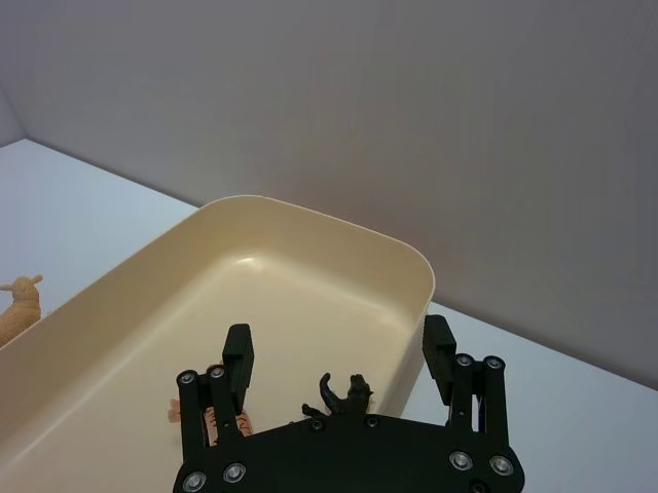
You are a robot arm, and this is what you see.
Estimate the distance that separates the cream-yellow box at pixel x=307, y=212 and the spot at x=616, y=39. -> Estimated: 26.0 cm.
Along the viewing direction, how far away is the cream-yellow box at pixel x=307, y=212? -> Approximately 39.3 cm.
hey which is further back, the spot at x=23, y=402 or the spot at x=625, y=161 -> The spot at x=23, y=402, by depth.
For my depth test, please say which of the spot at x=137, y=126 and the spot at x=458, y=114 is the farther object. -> The spot at x=137, y=126.
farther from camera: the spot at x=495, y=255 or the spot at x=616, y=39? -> The spot at x=495, y=255 is farther.
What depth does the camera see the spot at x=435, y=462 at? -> Approximately 10.2 cm.
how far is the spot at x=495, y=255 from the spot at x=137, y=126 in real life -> ~44.1 cm
